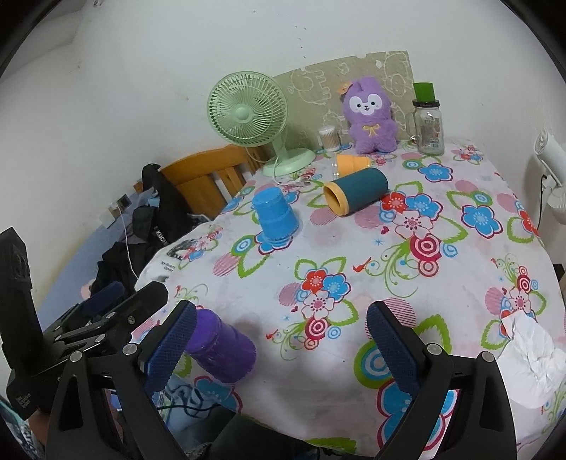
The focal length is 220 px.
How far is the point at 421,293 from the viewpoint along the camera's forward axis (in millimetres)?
213

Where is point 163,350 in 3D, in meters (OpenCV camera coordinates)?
(-0.047, 0.043, 0.070)

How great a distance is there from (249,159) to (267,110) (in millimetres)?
315

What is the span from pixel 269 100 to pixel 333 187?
0.941 feet

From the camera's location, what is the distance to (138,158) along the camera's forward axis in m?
0.98

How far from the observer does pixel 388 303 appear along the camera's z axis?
224 mm

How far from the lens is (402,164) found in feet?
1.43

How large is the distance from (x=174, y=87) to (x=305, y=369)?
994mm

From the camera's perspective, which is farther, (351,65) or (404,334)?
(351,65)

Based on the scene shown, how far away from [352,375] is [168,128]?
1.07 metres

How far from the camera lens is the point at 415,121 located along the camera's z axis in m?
0.40

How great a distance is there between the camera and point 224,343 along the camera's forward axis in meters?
0.19

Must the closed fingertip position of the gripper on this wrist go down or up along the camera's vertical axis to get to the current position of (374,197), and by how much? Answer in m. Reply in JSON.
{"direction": "up", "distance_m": 0.116}

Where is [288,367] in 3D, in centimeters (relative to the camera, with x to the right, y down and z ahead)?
(0.8, 13.7, 21.2)

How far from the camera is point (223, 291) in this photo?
0.34 m

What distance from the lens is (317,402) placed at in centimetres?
17.1

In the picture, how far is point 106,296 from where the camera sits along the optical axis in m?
0.17

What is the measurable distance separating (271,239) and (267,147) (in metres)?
0.50

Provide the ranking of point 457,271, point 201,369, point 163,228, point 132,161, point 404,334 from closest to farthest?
point 404,334 < point 457,271 < point 201,369 < point 163,228 < point 132,161

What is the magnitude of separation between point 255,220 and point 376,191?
0.851 feet

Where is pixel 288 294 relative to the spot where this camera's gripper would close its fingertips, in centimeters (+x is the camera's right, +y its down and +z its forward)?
(0.8, 3.5, 16.2)

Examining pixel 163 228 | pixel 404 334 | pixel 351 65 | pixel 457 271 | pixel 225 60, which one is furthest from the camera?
pixel 163 228

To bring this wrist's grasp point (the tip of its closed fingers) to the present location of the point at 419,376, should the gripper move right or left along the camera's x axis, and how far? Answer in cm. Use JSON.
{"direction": "right", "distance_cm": 4.8}

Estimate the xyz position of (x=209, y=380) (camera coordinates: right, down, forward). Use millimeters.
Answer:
(-91, 174, 224)

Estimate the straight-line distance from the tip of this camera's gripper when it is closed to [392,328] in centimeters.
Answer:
6.8

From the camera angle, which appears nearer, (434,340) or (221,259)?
(434,340)

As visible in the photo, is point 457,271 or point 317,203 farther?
point 317,203
